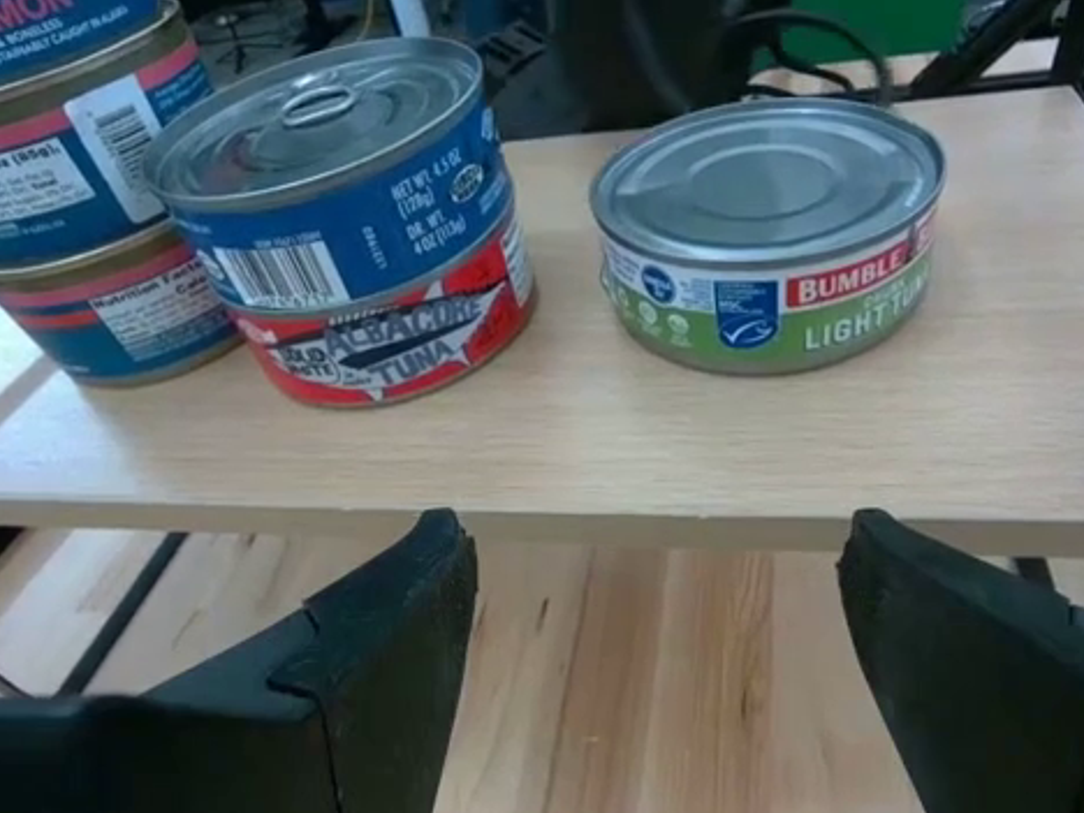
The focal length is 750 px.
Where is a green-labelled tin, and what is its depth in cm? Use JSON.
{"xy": [777, 228], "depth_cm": 16.4}
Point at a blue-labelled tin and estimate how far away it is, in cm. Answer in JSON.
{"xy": [350, 216], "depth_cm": 16.0}
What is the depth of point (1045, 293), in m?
0.184
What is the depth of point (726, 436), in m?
0.166
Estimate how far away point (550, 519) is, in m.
0.158
